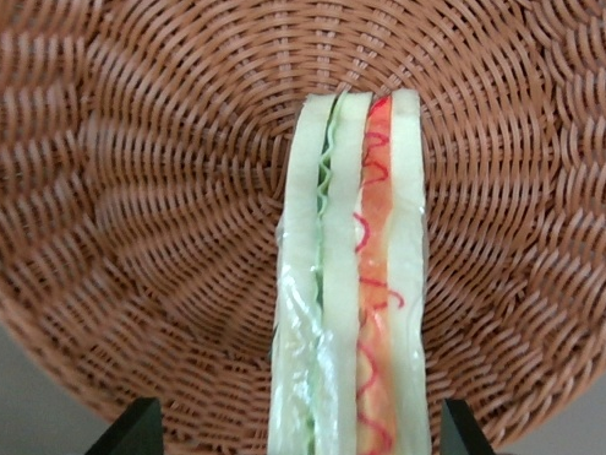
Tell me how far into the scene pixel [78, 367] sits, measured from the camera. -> 0.226 meters.
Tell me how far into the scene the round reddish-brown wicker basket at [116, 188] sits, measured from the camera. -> 0.237 meters.
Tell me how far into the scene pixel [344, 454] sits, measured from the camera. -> 0.142 meters.
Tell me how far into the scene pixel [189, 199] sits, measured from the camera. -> 0.233 meters.
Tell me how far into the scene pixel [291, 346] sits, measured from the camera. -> 0.155 meters.
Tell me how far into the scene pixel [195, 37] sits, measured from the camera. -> 0.213 meters.
